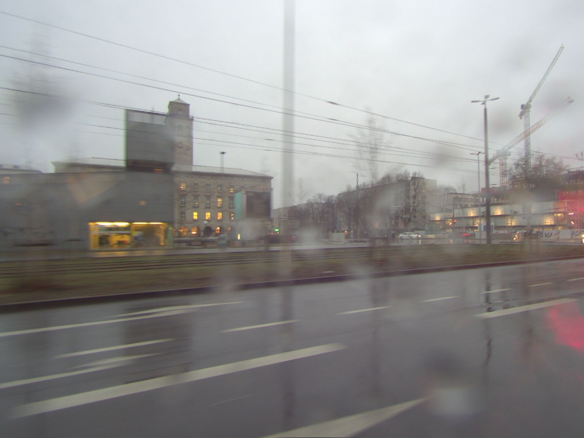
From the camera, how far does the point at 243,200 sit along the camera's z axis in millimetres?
63885

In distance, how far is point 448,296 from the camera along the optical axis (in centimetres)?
750

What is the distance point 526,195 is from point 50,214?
37988mm

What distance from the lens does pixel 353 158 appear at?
12946mm

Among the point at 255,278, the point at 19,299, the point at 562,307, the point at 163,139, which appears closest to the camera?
the point at 562,307

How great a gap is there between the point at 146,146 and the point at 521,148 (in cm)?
3348

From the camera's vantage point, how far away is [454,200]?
1288 inches

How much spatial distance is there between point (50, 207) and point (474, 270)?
36027 mm

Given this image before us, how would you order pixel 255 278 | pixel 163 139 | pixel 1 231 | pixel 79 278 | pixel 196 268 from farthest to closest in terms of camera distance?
pixel 163 139
pixel 1 231
pixel 196 268
pixel 79 278
pixel 255 278

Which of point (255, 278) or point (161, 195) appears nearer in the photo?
point (255, 278)

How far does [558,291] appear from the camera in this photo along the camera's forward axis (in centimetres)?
761

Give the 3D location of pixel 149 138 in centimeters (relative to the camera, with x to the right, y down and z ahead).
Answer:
(-1445, -794, 3800)

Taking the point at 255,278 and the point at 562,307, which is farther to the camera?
the point at 255,278

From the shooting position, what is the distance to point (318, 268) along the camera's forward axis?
12.2 metres

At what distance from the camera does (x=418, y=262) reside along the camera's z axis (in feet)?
42.9

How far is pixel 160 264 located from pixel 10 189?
89.2 feet

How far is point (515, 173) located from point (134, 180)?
1319 inches

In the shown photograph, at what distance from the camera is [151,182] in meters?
37.9

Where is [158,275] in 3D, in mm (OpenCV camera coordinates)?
(-3937, 1625, 11008)

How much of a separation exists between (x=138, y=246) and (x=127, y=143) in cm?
1000

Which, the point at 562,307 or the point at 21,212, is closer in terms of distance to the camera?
the point at 562,307

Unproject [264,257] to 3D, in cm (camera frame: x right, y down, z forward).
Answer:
(-125, 175, 1704)

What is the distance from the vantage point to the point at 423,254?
16860 millimetres
